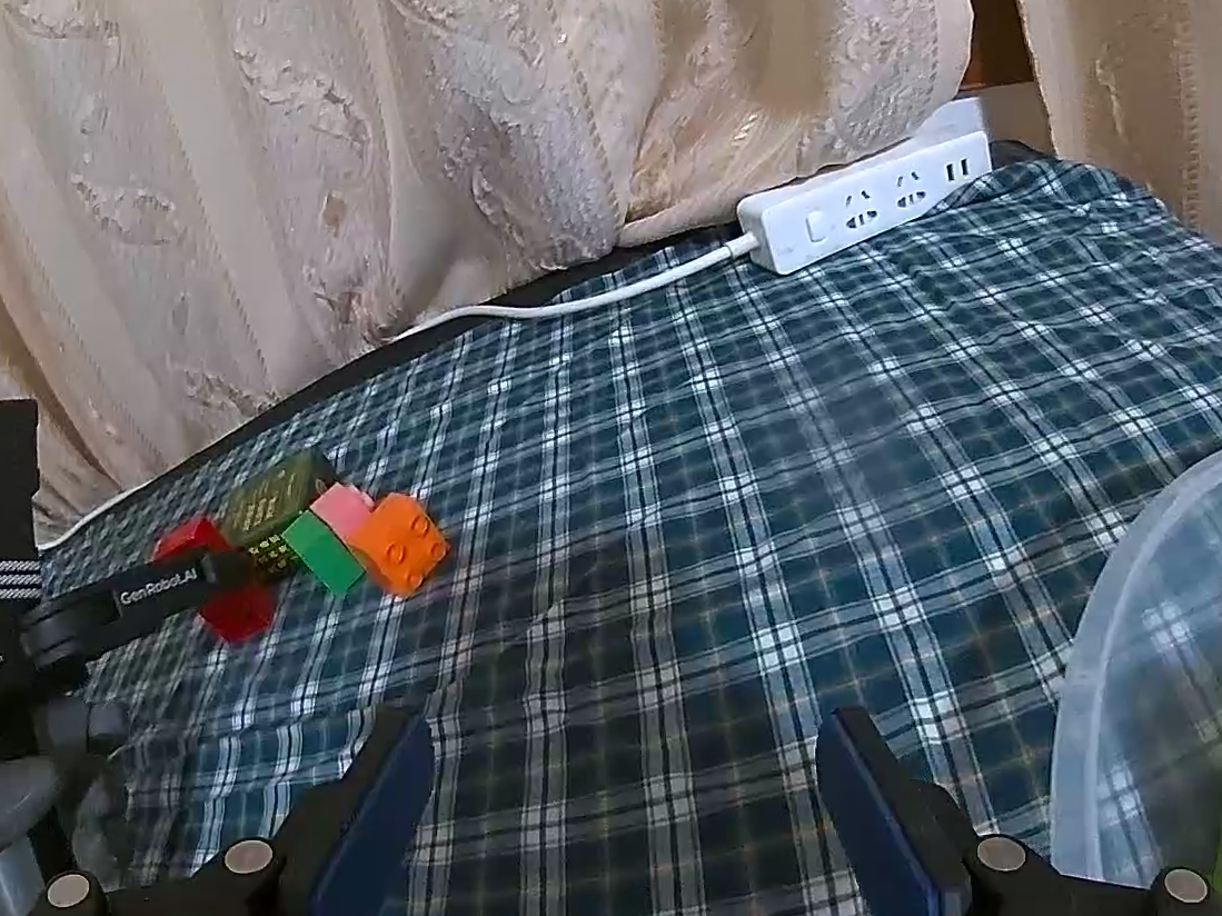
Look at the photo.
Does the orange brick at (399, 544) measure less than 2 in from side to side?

Yes

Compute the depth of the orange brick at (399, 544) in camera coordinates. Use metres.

0.276 m

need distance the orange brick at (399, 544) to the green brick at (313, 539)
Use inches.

2.0 in

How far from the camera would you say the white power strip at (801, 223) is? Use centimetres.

35.6 cm

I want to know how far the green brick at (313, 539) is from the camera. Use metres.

0.290 m

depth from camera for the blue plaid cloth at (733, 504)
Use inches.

10.0 in

